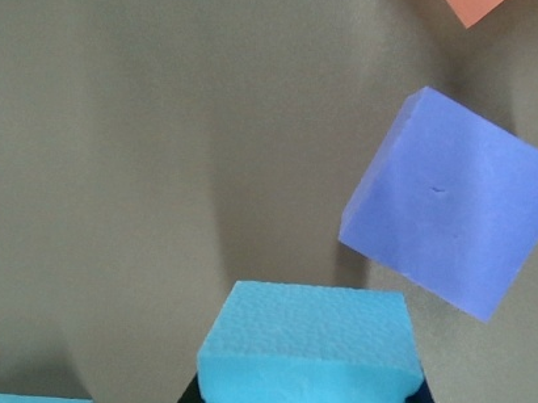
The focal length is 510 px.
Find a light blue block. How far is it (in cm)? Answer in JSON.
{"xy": [309, 368], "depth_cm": 13.0}
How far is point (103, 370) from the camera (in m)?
0.247
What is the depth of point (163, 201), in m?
0.234
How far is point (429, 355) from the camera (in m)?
0.244
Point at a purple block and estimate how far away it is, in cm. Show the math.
Location: (454, 200)
Edges: (411, 280), (498, 127)
Size in pixels = √((498 − 411)² + (280 − 127)²) = 176 px
Actual size ≈ 5.9 cm
Distance from the camera = focal length × actual size / size in pixels = 510 × 5.9 / 176 = 17.1 cm
